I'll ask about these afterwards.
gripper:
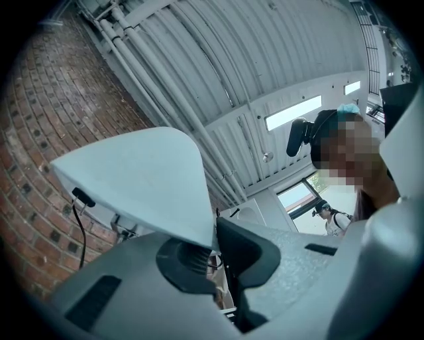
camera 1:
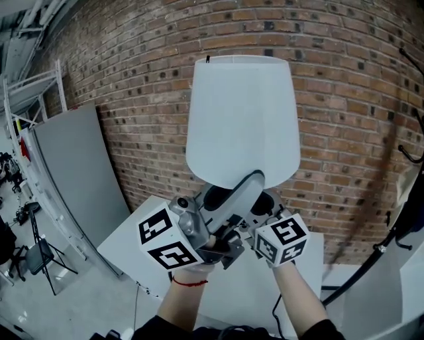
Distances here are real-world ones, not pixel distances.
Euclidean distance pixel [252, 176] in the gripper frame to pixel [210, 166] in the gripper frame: 1.3 m
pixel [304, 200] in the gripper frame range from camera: 1.9 m
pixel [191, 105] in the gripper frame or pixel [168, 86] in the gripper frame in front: Pixel [168, 86] in the gripper frame
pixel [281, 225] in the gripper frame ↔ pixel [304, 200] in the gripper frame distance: 1.0 m
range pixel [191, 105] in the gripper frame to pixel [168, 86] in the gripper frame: 0.5 m
